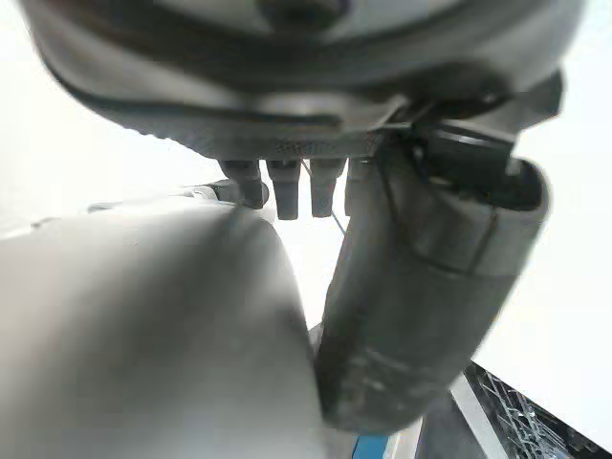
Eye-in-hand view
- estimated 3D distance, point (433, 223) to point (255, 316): 4.0 cm
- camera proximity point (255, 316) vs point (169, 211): Point (255, 316)
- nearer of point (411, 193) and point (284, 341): Point (411, 193)
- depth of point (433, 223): 4.0 cm
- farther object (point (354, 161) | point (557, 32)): Point (354, 161)
